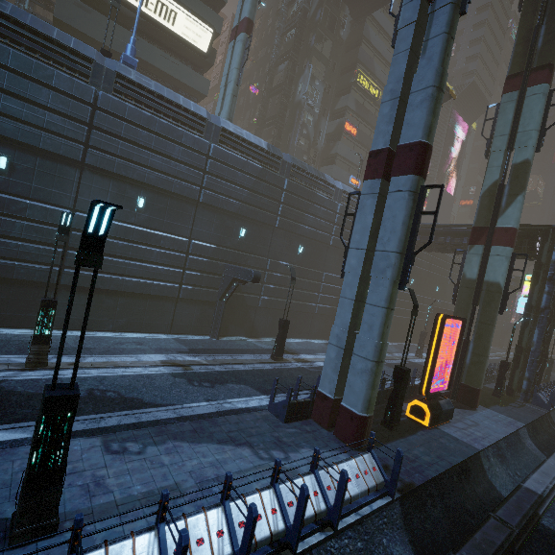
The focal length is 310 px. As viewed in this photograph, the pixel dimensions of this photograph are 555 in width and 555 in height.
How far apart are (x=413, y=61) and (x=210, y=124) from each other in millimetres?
12088

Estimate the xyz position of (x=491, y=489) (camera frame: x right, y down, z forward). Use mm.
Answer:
(7689, 7620, 10964)

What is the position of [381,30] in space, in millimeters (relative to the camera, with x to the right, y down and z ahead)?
(13760, -32561, 40243)

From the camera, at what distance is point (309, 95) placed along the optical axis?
36431mm

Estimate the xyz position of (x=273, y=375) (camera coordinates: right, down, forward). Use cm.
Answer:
(-21, 496, 1546)

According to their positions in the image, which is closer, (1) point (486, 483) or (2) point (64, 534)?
(2) point (64, 534)

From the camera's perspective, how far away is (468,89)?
54658mm

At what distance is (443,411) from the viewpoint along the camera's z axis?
13.5m

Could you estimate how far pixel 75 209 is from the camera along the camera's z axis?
15.4 m

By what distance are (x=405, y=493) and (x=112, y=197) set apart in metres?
17.5

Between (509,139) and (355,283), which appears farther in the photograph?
(509,139)

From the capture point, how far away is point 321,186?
988 inches

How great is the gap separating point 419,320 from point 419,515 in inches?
1263

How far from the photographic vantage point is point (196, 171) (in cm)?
1830

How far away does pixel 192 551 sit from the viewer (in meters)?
5.01

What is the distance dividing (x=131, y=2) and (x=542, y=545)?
3898cm

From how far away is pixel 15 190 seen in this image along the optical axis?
1381 centimetres

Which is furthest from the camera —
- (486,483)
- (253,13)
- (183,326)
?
(253,13)

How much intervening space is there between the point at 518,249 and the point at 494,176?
8.30 meters

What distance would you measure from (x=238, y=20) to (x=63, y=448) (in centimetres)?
2779

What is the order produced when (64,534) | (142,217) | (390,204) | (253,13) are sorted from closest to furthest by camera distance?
(64,534) < (390,204) < (142,217) < (253,13)

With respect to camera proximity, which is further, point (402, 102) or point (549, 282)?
point (549, 282)

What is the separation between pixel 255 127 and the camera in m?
39.9
